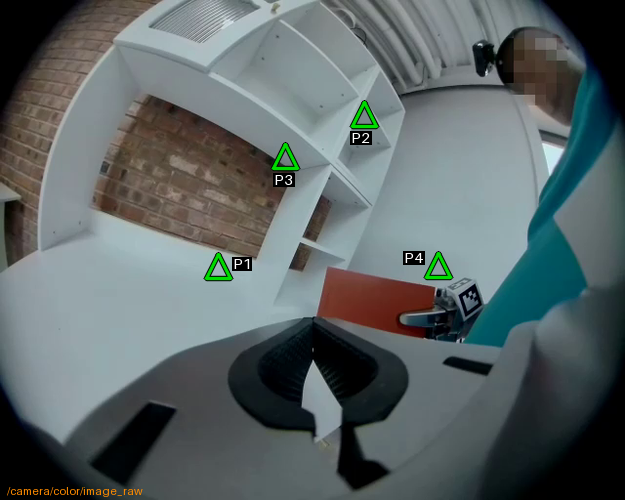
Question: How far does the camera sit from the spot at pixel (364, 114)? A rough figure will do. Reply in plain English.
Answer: The spot at pixel (364, 114) is at a depth of 46 cm.

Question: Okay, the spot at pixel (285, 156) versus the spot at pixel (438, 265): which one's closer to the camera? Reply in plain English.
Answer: Comparing how far the spot at pixel (285, 156) and the spot at pixel (438, 265) are from the camera, the nearer is the spot at pixel (285, 156).

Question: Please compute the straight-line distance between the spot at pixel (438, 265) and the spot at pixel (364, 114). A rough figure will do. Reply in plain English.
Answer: Measured point to point, the spot at pixel (438, 265) and the spot at pixel (364, 114) are 78 cm apart.

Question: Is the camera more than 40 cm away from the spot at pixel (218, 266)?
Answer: Yes.

